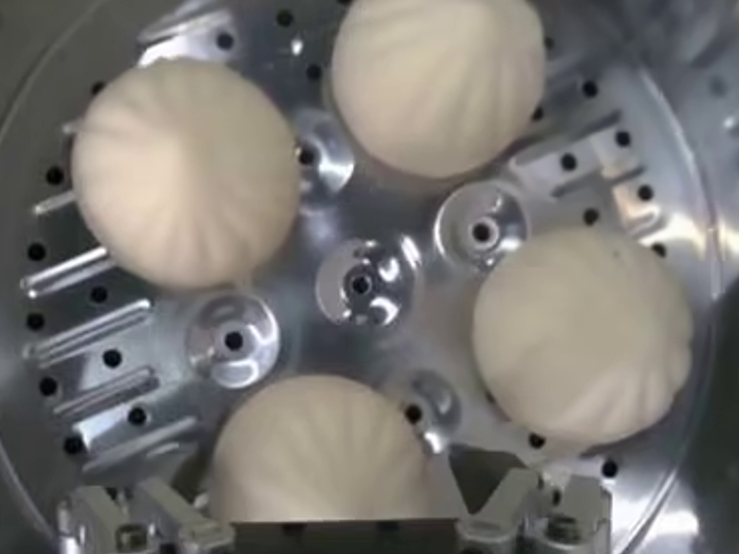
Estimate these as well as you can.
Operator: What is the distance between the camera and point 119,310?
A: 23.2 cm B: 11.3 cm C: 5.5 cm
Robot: A
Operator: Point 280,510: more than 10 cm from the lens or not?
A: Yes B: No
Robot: A
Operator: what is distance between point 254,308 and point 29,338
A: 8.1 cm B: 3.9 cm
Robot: A
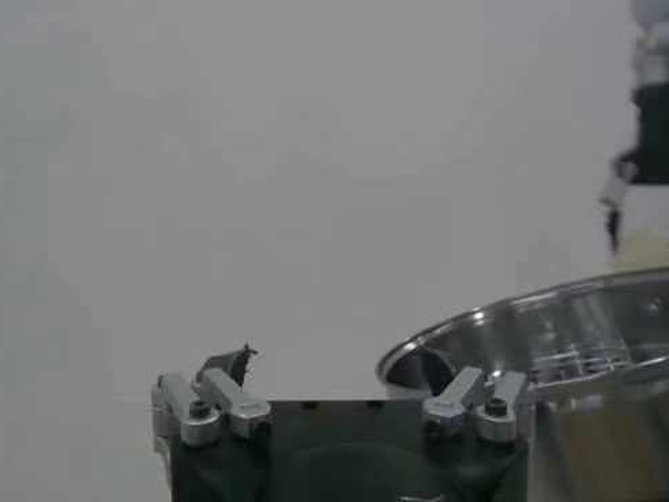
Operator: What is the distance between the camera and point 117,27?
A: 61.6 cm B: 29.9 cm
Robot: A
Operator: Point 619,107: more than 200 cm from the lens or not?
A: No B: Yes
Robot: A
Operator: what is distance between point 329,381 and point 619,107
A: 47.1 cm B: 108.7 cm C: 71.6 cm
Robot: C
